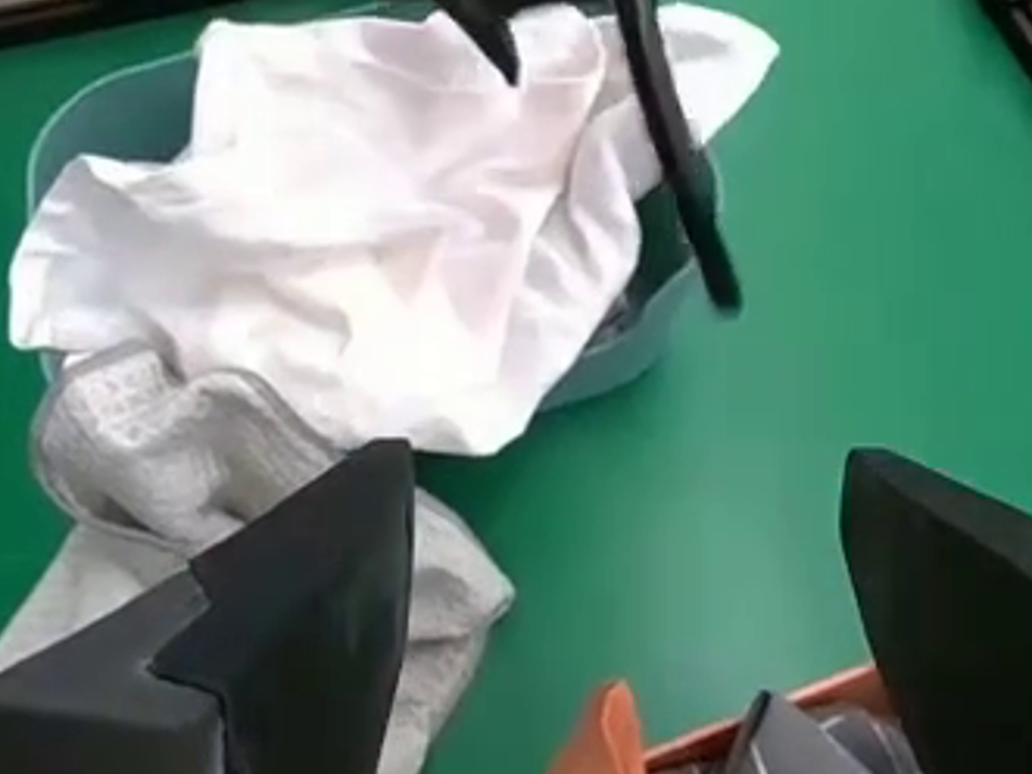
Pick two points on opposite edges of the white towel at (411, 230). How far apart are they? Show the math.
True size ≈ 25.1 cm
Endpoints: (26, 230), (637, 230)
Size in pixels = 637 − 26 = 611 px
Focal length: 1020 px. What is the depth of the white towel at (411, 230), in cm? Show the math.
Depth = focal length × true size / size in pixels = 1020 × 25.1 / 611 = 41.9 cm
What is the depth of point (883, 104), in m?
0.595
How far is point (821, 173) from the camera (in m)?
0.571
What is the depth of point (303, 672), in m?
0.071
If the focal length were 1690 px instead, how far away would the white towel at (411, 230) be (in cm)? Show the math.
Depth = focal length × true size / size in pixels = 1690 × 25.1 / 611 = 69.4 cm
